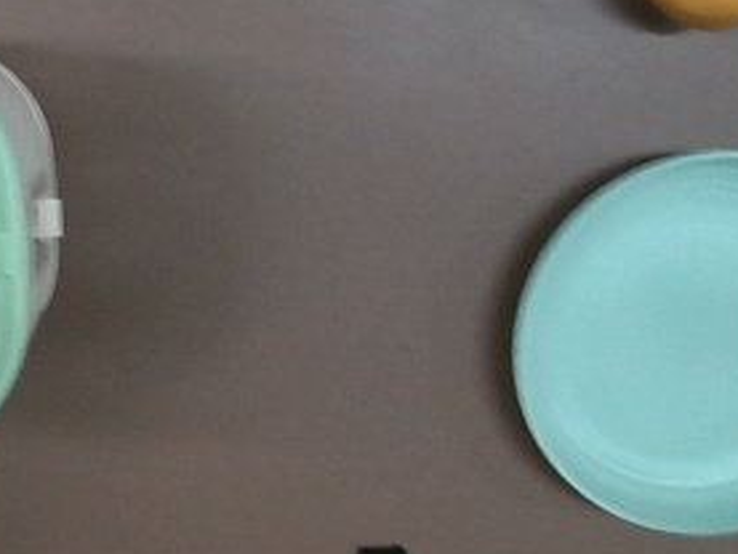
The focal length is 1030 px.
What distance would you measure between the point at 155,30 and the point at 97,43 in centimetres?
3.0

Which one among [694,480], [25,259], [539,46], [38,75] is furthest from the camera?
[694,480]

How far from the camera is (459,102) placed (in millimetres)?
526

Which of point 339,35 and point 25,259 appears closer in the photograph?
point 25,259

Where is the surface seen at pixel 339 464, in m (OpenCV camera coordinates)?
(-0.017, 0.099, 0.559)

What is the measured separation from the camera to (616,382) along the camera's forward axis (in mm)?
562

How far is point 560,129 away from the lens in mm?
537

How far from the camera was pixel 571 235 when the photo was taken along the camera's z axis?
531 millimetres

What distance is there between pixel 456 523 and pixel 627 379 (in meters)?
0.117

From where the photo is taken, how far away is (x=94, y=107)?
1.632 ft

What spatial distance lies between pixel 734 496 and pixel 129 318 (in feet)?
1.075

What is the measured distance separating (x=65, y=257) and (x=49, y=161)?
0.224 ft

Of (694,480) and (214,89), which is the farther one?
(694,480)

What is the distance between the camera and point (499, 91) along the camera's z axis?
52.8cm

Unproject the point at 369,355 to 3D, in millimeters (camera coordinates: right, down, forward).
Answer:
(-2, 40, 548)

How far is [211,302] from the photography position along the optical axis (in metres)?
0.529

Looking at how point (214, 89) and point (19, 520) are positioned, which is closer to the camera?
point (214, 89)

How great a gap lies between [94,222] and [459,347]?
20.0 centimetres

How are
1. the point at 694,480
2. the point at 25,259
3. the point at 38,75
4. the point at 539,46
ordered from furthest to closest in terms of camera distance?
the point at 694,480, the point at 539,46, the point at 38,75, the point at 25,259

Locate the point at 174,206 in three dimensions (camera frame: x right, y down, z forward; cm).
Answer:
(-9.9, -3.6, 51.5)

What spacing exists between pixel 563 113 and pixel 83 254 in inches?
9.97

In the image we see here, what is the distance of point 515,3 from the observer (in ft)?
1.705

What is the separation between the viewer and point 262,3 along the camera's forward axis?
1.640 ft
